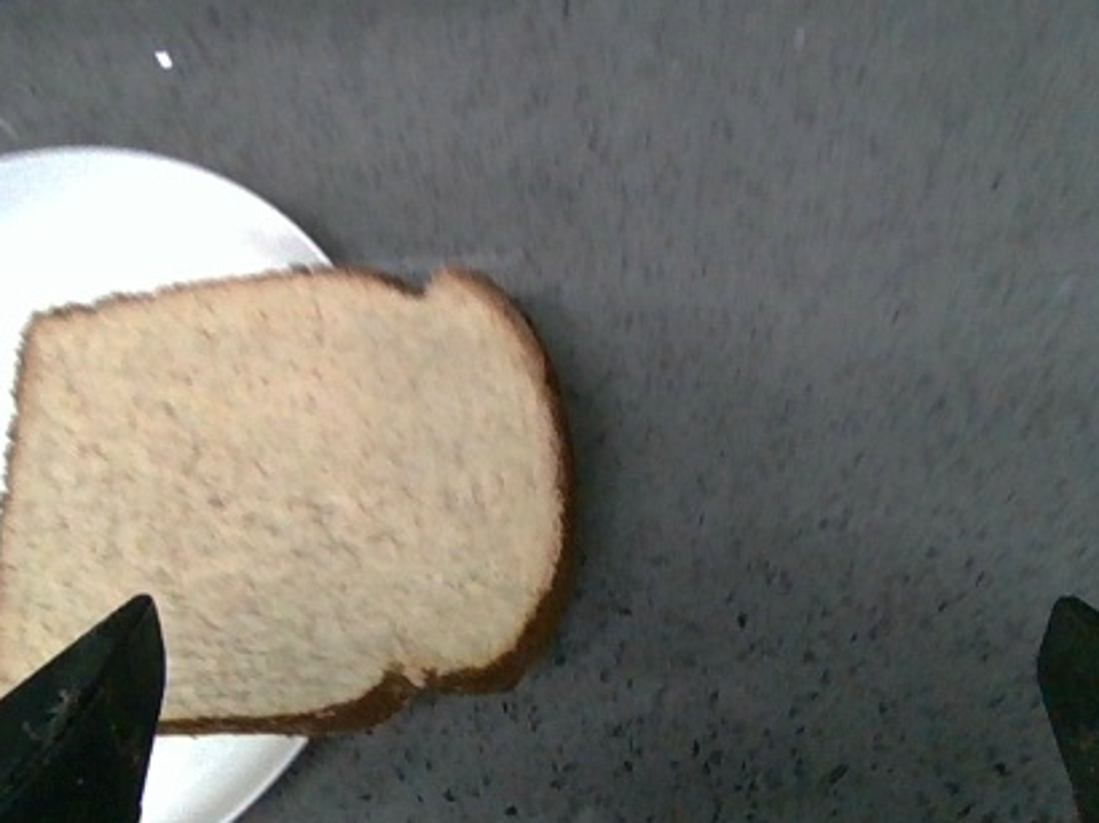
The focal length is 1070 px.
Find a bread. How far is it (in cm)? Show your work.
Location: (317, 457)
Edges: (274, 274), (274, 730)
Span in the image = 730 - 274 = 456 px
True span ~ 10.1 cm
Depth = focal length * true span / span in the image = 1070 * 10.1 / 456 = 23.7 cm
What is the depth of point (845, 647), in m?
0.236
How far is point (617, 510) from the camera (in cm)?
25.2
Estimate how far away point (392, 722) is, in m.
0.240
